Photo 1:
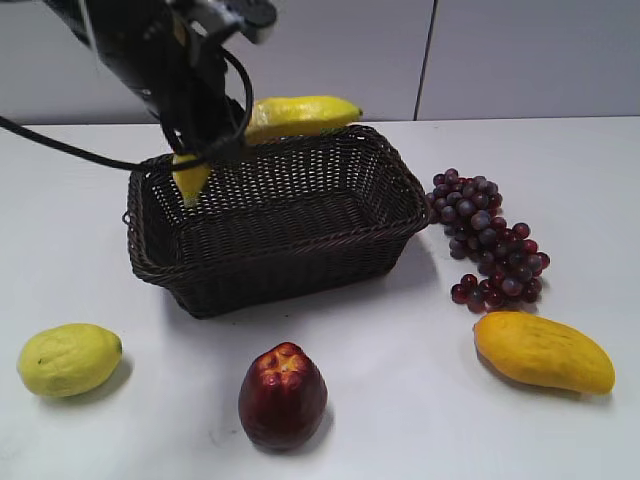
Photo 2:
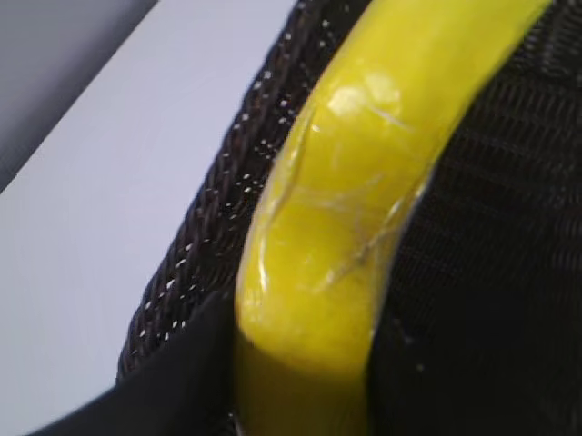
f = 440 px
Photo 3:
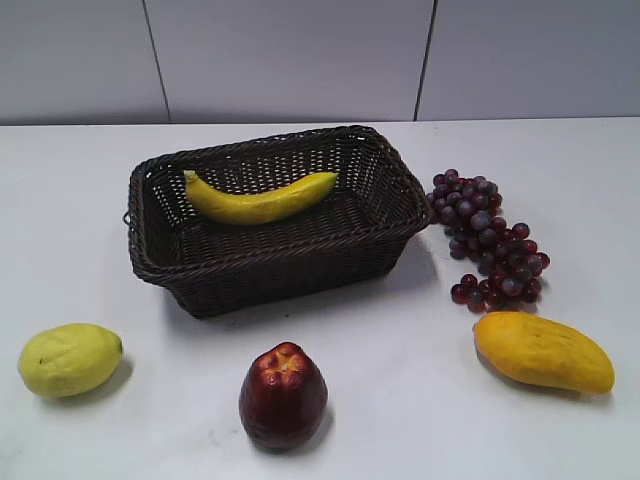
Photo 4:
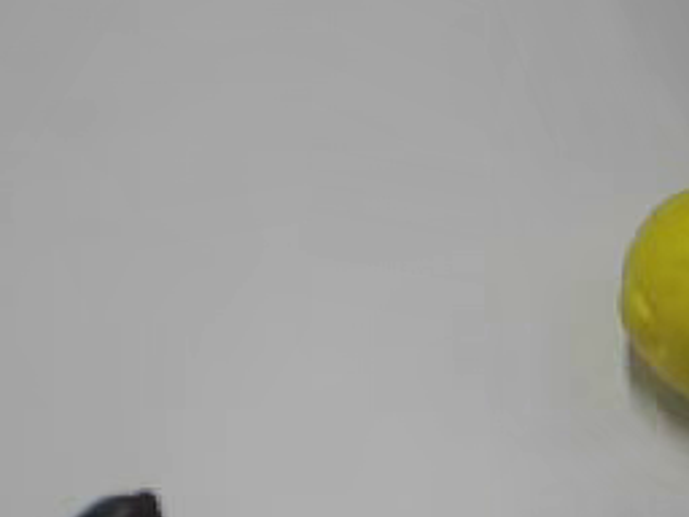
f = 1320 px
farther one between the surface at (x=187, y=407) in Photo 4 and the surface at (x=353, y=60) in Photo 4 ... surface at (x=353, y=60) in Photo 4
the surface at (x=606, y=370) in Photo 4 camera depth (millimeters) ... 378
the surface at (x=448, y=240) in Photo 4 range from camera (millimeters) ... 409
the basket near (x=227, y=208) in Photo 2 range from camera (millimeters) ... 228
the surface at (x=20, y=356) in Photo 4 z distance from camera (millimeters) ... 410
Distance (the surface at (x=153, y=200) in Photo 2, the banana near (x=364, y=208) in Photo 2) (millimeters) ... 284
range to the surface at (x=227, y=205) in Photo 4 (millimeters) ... 428
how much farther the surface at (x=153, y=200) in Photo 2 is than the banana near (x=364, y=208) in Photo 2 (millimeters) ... 254
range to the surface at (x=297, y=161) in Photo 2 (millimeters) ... 96
